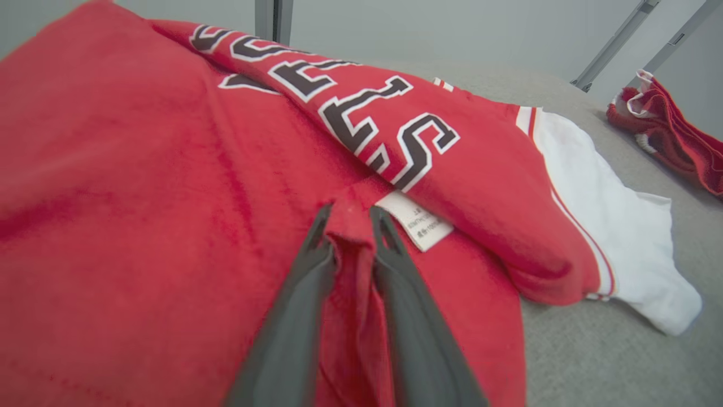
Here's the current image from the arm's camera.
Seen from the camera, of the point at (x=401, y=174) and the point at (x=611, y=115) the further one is the point at (x=611, y=115).
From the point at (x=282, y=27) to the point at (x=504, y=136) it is 482 millimetres.
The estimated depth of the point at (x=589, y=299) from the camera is 131 millimetres.
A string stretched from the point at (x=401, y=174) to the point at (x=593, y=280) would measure 97 millimetres.
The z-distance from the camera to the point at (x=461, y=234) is 120 millimetres.
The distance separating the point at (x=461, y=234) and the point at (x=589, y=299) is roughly 78 millimetres.
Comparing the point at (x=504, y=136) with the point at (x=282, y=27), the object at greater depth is the point at (x=282, y=27).
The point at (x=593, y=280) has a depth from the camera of 118 millimetres.
